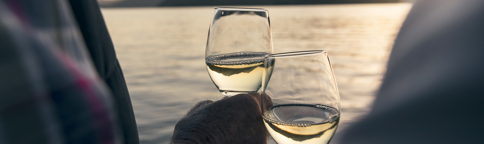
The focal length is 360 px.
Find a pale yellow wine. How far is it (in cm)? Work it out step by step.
Location: (236, 71)
Opposite edges: (208, 72), (264, 71)
Size in pixels = √((264 − 208)² + (72 − 71)²) = 56 px
Real size ≈ 7.3 cm
Distance from the camera = focal length × real size ÷ size in pixels = 360 × 7.3 ÷ 56 = 46.9 cm
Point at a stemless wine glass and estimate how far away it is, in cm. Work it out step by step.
Location: (238, 49)
Opposite edges: (231, 95), (243, 8)
Size in pixels = √((243 − 231)² + (95 − 8)²) = 88 px
Real size ≈ 11.5 cm
Distance from the camera = focal length × real size ÷ size in pixels = 360 × 11.5 ÷ 88 = 47.0 cm
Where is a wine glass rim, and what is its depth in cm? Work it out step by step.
Location: (296, 53)
Opposite edges: (265, 56), (326, 52)
Size in pixels = √((326 − 265)² + (56 − 52)²) = 61 px
Real size ≈ 6.5 cm
Distance from the camera = focal length × real size ÷ size in pixels = 360 × 6.5 ÷ 61 = 38.4 cm
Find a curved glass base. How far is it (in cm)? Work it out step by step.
Location: (234, 92)
Opposite edges: (220, 92), (256, 92)
Size in pixels = 256 − 220 = 36 px
Real size ≈ 5.0 cm
Distance from the camera = focal length × real size ÷ size in pixels = 360 × 5.0 ÷ 36 = 50.0 cm
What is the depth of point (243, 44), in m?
0.471
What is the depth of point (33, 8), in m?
0.195
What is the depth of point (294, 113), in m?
0.407
